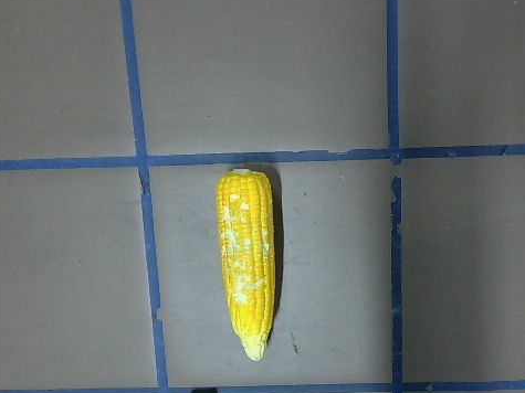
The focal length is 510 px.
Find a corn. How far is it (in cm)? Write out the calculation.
Location: (243, 193)
Endpoints: (242, 169), (251, 357)
Size in pixels = √((251 - 242)² + (357 - 169)²) = 188 px
Actual size ≈ 17.6 cm
Distance = focal length × actual size / size in pixels = 510 × 17.6 / 188 = 47.7 cm
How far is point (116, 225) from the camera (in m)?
0.491
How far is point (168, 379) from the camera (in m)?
0.519
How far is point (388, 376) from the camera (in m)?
0.517
